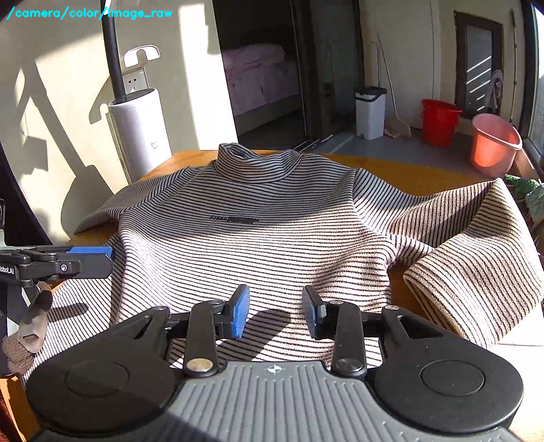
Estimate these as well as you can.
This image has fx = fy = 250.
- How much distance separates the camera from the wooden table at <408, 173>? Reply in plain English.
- That's 31.0 cm.
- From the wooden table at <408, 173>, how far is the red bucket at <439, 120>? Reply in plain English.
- 170.8 cm or so.
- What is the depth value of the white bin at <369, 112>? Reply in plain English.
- 164.4 cm, roughly.
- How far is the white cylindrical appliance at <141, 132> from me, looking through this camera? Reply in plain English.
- Maybe 40.5 cm.
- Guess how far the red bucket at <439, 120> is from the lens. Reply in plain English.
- That's 145.6 cm.
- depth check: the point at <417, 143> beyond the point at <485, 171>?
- Yep
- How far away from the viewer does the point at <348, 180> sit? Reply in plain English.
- That's 25.7 cm.
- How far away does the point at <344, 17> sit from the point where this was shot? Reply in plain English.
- Roughly 151.0 cm from the viewpoint.
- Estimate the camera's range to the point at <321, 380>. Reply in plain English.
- The point at <321, 380> sits about 5.1 cm away.
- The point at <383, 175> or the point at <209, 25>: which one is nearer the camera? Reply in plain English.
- the point at <383, 175>
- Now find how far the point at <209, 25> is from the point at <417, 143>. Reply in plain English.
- Somewhere around 168.2 cm.
